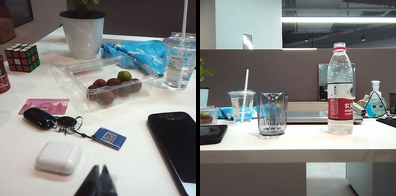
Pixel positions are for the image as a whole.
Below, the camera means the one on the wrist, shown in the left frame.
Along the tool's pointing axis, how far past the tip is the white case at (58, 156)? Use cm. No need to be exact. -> 11 centimeters
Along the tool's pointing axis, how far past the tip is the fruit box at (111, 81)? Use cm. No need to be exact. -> 32 centimeters
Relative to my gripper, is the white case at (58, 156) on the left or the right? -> Left
